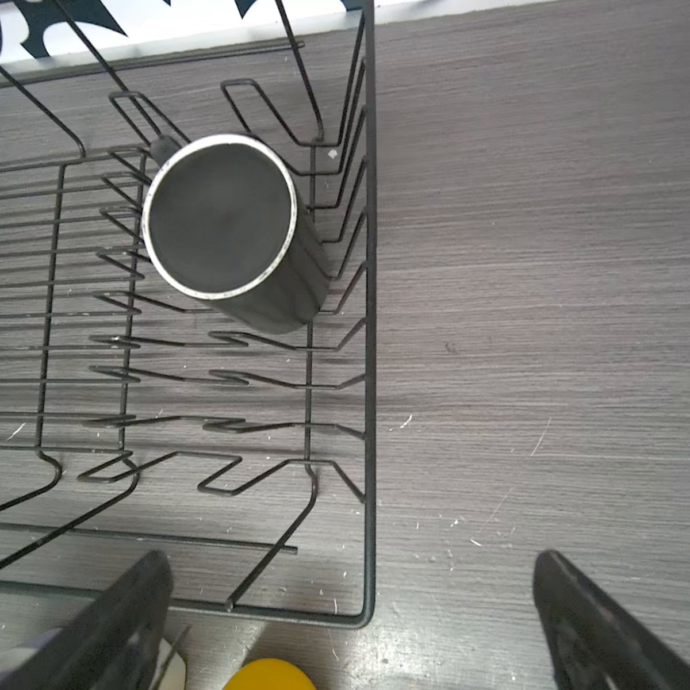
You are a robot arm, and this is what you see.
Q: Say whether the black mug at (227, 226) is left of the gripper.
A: Yes.
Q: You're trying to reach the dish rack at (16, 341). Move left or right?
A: left
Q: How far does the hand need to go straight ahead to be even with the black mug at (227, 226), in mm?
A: 136
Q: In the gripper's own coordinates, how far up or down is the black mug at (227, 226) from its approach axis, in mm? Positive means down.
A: -52
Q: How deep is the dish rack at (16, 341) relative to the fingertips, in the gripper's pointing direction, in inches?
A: 9.7
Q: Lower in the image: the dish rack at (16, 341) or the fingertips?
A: The fingertips.
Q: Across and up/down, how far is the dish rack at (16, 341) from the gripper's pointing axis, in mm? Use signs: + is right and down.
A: [-307, 61]
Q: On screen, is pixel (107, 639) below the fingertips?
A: Yes.
